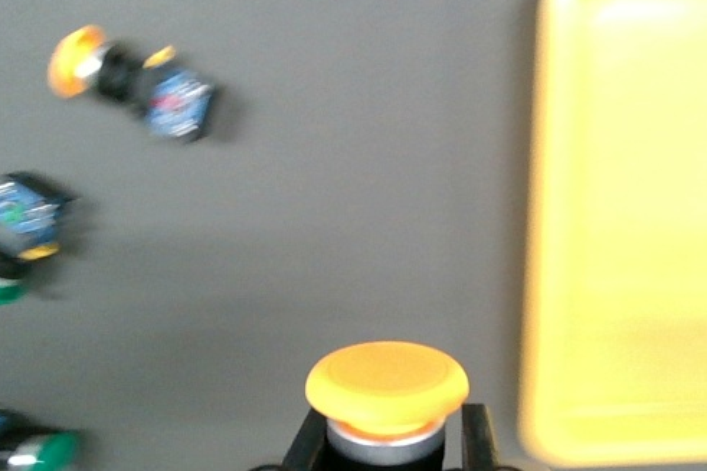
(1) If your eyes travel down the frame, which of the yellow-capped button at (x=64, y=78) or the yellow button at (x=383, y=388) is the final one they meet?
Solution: the yellow button
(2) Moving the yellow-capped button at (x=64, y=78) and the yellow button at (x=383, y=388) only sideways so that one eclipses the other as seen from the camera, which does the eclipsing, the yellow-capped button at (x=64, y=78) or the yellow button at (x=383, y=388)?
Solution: the yellow button
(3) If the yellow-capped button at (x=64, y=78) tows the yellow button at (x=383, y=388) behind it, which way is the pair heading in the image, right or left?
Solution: left
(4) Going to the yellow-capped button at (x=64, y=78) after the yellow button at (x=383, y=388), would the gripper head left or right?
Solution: left
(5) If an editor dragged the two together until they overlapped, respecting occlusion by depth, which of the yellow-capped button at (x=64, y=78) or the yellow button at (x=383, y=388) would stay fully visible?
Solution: the yellow button
